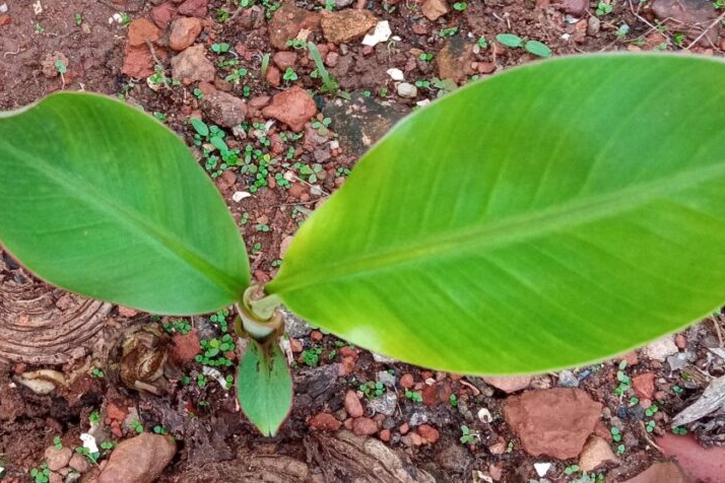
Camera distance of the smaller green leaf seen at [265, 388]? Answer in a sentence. The depth is 0.507 metres.
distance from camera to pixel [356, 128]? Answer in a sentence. I'd estimate 0.670 metres.
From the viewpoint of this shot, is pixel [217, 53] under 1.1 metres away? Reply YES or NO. YES
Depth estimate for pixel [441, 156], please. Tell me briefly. Roughly 0.406 metres.
